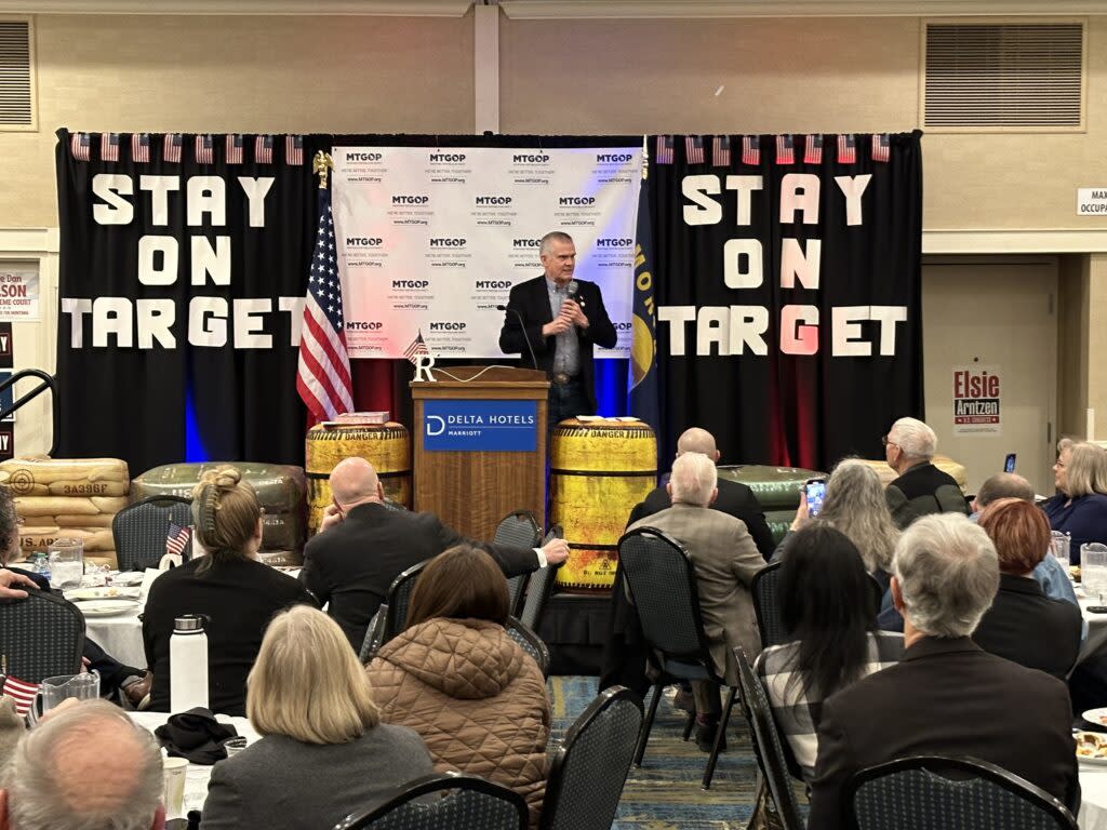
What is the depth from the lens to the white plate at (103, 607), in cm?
475.4
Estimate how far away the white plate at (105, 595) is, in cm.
498.6
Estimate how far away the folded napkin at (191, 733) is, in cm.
293.8
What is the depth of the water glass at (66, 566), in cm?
515.2
